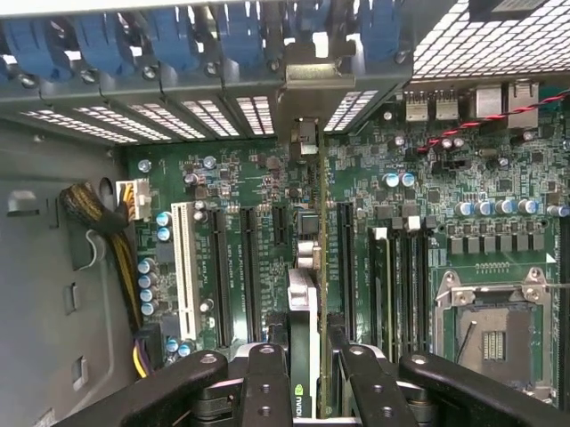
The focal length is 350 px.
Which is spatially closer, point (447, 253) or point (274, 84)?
point (274, 84)

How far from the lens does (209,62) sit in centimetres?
11.3

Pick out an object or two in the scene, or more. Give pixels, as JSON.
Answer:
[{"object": "gpu", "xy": [307, 294]}]

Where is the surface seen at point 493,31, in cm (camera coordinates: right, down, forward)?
(7.9, -7.1, 13.1)

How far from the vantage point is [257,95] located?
12.7 cm

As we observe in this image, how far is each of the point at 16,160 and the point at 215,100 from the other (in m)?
0.085

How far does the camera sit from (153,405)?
0.080m

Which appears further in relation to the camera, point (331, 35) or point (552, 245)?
point (552, 245)

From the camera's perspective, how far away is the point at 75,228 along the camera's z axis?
0.575 ft

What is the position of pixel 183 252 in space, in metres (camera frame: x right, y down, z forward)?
(-0.063, 0.021, 0.217)

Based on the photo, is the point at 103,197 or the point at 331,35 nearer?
the point at 331,35

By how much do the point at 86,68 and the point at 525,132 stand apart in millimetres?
233

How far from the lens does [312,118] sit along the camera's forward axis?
144 millimetres

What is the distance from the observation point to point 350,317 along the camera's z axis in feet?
0.747

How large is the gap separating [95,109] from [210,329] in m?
0.153

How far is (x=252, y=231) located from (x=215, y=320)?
6.4 centimetres

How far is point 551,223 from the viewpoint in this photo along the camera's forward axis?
22.6 centimetres

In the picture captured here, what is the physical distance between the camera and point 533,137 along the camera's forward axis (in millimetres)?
221
